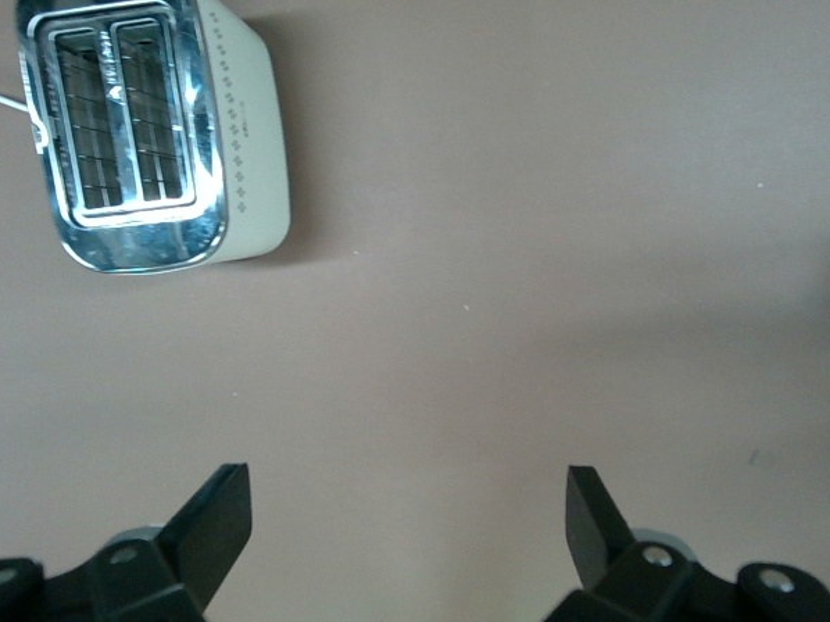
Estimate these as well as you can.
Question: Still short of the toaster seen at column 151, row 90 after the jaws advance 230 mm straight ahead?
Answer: yes

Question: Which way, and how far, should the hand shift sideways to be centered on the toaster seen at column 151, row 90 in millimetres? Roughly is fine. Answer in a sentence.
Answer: The left-right offset of the toaster seen at column 151, row 90 with respect to the end effector is 240 mm left.

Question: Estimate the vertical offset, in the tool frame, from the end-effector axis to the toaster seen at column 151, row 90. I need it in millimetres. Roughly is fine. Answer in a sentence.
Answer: In the gripper's own frame, the toaster seen at column 151, row 90's up/down displacement from the approach line is 211 mm up.

